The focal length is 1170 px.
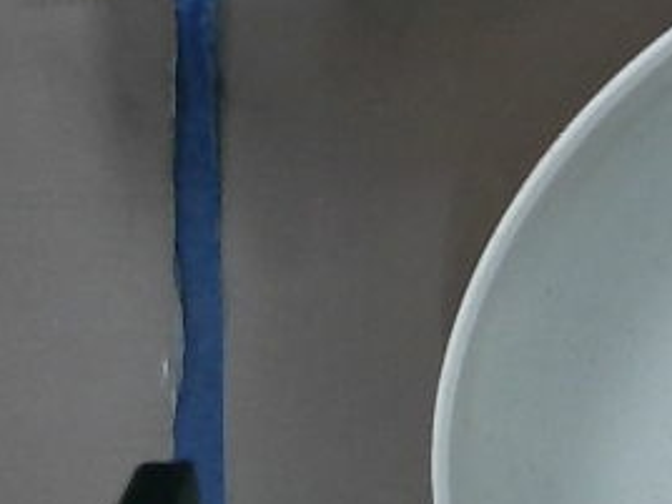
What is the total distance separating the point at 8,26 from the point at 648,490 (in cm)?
16.1

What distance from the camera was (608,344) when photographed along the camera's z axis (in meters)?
0.237

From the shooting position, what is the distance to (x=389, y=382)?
0.239m

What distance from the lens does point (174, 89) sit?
21.0 cm

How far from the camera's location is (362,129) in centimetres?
21.6

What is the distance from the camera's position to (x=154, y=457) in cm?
24.3

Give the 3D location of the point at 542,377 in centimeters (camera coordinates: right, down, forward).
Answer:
(4.1, 2.5, 23.3)

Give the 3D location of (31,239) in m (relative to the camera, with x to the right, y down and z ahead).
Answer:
(-0.056, -0.002, 0.221)

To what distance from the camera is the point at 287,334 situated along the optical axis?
0.763 feet

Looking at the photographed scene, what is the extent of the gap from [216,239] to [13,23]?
0.053m

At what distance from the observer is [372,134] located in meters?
0.216

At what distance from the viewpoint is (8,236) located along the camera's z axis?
221 millimetres

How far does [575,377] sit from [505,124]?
0.185ft

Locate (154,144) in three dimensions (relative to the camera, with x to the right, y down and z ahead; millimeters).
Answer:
(-33, -20, 215)

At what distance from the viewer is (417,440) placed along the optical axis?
0.245 metres

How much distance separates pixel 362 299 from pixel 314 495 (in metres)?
0.047

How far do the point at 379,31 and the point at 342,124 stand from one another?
0.061 feet
